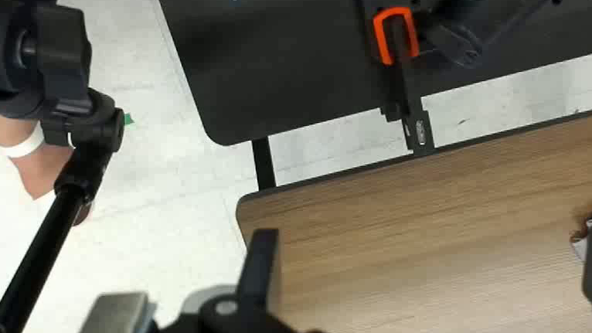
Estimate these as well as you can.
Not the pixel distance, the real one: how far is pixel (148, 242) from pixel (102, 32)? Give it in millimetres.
518mm
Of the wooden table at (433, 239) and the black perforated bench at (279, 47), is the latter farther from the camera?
No
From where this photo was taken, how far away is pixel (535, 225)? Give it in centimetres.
58.1cm
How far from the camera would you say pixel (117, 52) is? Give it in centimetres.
126.2cm
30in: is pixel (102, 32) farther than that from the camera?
Yes
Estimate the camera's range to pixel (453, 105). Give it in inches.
51.0in
